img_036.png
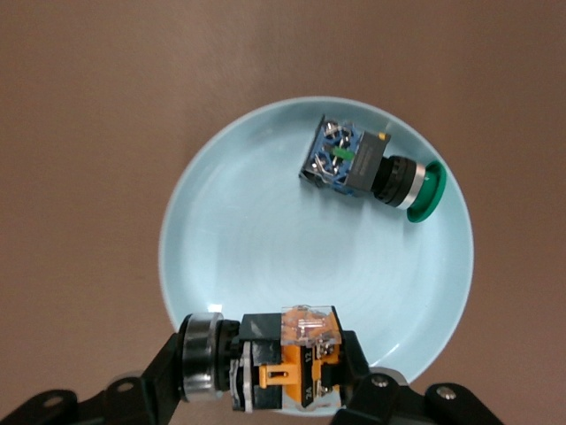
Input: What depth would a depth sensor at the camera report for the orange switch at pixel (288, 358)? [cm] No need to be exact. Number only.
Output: 13
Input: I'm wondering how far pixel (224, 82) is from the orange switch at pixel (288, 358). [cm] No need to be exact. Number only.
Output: 16
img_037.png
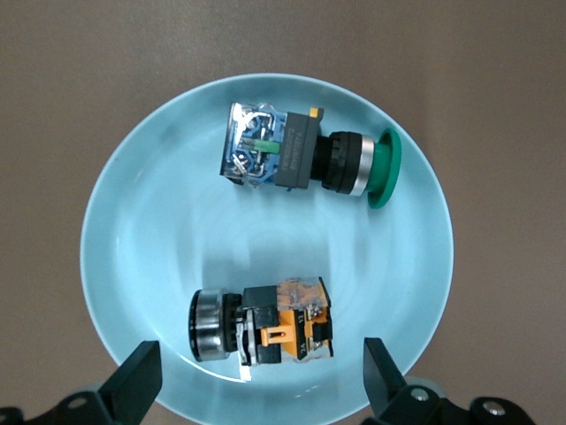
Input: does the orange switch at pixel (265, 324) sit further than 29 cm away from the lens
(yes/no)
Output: No.
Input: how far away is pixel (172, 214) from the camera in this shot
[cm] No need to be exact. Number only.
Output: 18
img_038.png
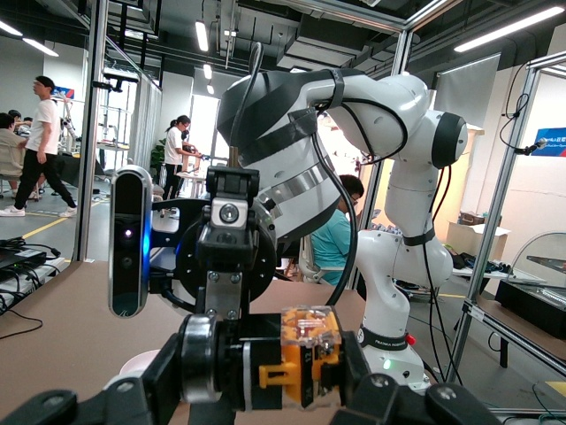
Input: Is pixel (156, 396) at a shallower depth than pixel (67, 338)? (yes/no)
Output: Yes.
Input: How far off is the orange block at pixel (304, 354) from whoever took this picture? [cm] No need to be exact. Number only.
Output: 13
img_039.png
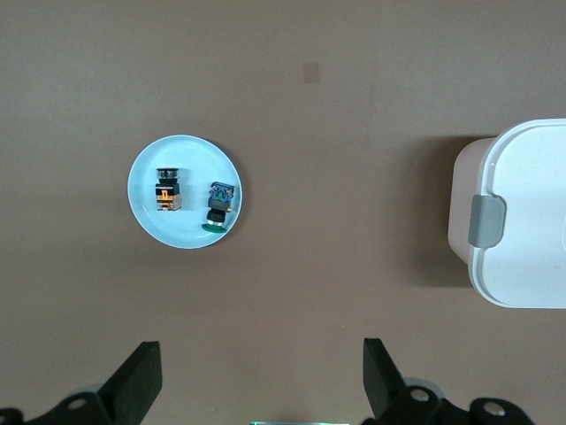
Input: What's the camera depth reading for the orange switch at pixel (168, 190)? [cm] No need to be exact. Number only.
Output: 53
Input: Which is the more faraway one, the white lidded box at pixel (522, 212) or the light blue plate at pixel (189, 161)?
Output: light blue plate
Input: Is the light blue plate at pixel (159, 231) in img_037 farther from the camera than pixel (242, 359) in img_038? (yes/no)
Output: Yes.
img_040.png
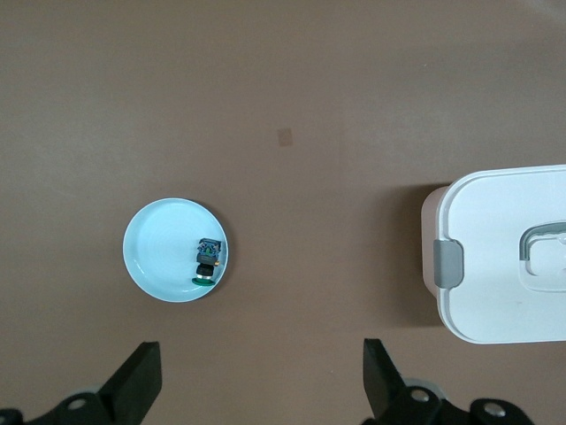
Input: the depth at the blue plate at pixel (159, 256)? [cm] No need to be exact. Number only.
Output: 61
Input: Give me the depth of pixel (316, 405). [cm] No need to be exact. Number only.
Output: 64
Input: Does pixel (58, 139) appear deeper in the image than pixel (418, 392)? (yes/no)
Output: Yes.
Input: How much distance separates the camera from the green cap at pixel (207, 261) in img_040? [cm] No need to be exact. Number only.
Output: 58
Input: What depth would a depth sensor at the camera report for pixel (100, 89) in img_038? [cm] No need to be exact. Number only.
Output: 125
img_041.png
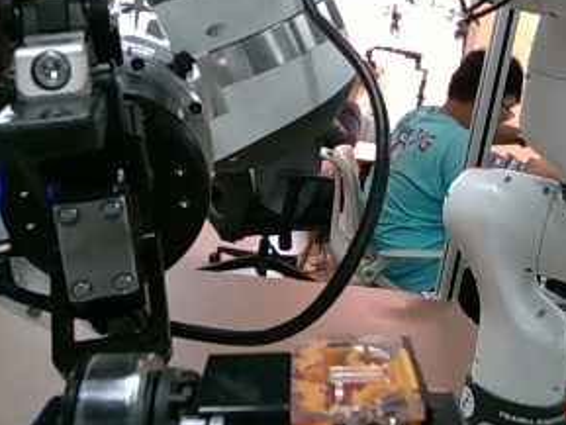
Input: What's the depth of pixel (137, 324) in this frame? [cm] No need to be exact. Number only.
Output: 30
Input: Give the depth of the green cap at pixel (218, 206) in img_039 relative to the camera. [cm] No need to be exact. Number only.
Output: 54
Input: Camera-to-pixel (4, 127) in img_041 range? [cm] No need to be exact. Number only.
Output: 24
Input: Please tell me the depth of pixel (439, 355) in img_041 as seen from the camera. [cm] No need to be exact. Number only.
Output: 133
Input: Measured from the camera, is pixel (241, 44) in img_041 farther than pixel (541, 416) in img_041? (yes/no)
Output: No.
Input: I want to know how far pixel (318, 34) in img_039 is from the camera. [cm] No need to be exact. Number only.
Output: 51
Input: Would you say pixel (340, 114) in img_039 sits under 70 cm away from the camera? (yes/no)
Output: Yes.
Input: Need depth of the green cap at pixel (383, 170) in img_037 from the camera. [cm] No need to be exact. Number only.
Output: 16
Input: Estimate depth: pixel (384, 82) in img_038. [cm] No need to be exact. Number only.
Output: 54
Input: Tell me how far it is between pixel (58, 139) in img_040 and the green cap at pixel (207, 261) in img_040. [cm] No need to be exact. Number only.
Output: 34
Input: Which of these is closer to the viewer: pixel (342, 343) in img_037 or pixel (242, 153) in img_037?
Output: pixel (242, 153) in img_037
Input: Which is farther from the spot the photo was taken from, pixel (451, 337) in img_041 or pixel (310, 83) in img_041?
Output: pixel (451, 337) in img_041
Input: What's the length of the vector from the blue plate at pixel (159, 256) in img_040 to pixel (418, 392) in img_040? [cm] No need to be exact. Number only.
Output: 58
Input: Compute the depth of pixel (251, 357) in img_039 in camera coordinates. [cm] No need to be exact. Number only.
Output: 64
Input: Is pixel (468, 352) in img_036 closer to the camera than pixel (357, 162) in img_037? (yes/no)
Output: No.
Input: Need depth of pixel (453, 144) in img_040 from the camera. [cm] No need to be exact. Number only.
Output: 58
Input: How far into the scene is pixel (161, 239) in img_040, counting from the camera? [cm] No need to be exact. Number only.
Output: 61
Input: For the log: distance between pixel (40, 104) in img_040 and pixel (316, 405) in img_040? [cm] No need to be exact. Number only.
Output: 73
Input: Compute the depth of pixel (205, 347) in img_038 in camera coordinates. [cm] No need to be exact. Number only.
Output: 13
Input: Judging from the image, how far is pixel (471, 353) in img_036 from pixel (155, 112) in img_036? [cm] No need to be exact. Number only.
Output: 26
